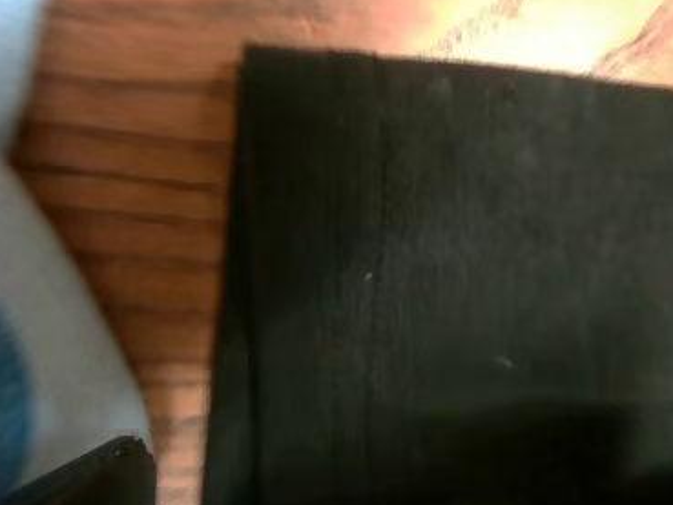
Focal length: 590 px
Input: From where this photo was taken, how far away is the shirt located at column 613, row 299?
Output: Relative to the camera, the shirt located at column 613, row 299 sits at a depth of 10.8cm.
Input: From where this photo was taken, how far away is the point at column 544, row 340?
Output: Relative to the camera, the point at column 544, row 340 sits at a depth of 10.9cm.
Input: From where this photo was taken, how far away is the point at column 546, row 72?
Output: Relative to the camera, the point at column 546, row 72 sits at a depth of 10.2cm.
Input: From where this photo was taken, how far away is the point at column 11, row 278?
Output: Relative to the camera, the point at column 11, row 278 sits at a depth of 9.8cm.
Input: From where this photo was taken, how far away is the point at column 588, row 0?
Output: Relative to the camera, the point at column 588, row 0 sits at a depth of 10.0cm.
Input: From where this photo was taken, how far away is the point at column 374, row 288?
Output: Relative to the camera, the point at column 374, row 288 sits at a depth of 10.7cm.
